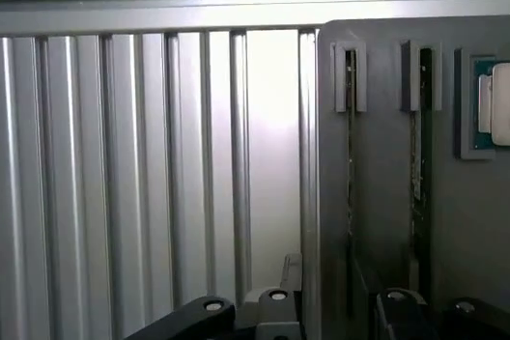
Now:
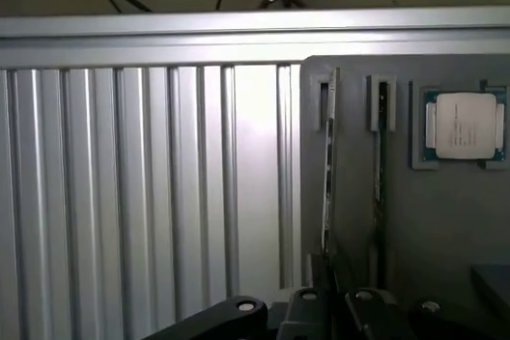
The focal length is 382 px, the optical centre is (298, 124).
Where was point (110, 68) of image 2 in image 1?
[96, 35]
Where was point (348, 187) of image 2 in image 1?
[382, 179]
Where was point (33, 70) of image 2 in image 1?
[4, 38]
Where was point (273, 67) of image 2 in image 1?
[294, 32]
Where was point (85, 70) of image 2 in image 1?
[66, 38]
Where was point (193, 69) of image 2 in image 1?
[196, 35]
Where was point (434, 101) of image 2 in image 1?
[488, 74]
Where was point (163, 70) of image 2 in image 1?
[160, 36]
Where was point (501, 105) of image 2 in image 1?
out of view
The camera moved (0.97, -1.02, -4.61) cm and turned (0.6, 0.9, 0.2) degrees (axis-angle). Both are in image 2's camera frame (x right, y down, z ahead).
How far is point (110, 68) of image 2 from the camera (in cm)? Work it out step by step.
Match in image 1: (96, 35)
Lens distortion: small
With the camera's turn undone = (96, 35) rotated by (-0.6, -0.9, -0.2) degrees = (88, 39)
Disparity in y = 39 − 68 = -29 px
Pixels from centre = 39 − 124 = -85 px
Depth = (focal length × move down − pixels from centre × move ahead) ÷ disparity = (382 × (-1.02) − (-85) × (-4.61)) ÷ (-29) = (-389.64 − 391.85) ÷ (-29) = -781.49 ÷ (-29) = 26.9 cm
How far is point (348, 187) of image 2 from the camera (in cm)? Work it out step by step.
Match in image 1: (382, 179)
Lens distortion: small
With the camera's turn undone = (382, 179) rotated by (-0.6, -0.9, -0.2) degrees = (376, 183)
Disparity in x = 376 − 348 = 28 px
Pixels from centre = 376 − 298 = 78 px
Depth = (focal length × move right − pixels from centre × move ahead) ÷ disparity = (382 × 0.97 − 78 × (-4.61)) ÷ 28 = (370.54 − (-359.58)) ÷ 28 = 730.12 ÷ 28 = 26.1 cm
